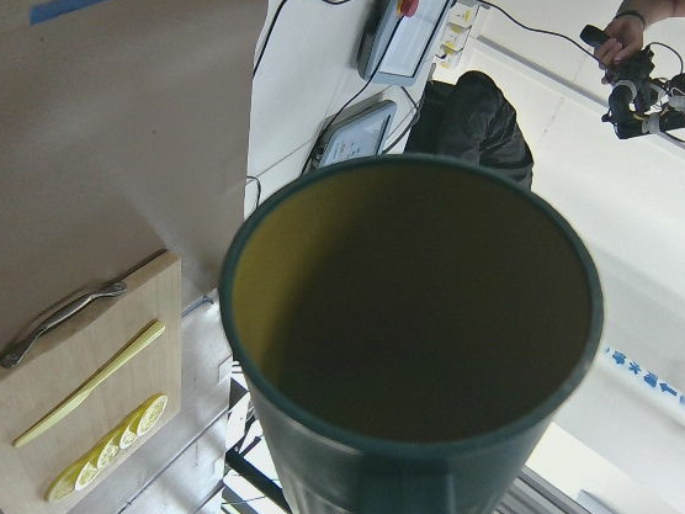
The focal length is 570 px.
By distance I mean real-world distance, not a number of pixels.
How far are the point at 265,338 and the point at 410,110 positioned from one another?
3.730 feet

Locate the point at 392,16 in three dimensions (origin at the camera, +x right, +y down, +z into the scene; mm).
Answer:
(73, -353, 853)

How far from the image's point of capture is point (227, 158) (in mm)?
566

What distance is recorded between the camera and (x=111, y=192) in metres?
0.458

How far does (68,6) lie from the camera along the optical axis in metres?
0.337

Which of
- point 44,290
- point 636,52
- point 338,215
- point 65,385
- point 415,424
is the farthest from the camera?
point 636,52

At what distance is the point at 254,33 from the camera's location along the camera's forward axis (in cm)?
49.2

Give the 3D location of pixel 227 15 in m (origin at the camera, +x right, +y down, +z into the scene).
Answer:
(-0.090, -0.188, 0.453)

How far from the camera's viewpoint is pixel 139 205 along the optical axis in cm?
49.5

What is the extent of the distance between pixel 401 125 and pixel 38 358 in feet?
3.028

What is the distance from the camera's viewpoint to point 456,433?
170mm

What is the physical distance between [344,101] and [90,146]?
59.7 cm

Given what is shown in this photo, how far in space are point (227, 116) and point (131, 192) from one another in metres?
0.114

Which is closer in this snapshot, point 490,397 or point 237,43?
point 490,397

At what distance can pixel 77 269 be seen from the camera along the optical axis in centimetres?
47.4

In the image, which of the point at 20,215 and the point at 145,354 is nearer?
the point at 20,215

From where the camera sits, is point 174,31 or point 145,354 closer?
point 174,31

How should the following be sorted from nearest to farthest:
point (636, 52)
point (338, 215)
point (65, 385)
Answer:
point (338, 215)
point (65, 385)
point (636, 52)

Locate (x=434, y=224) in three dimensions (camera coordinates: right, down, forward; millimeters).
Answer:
(23, -8, 146)

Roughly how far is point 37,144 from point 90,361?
0.798 feet

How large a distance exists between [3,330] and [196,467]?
72.5cm

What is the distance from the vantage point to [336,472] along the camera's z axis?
4.09 inches

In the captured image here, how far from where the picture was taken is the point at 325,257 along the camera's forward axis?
15.1 cm
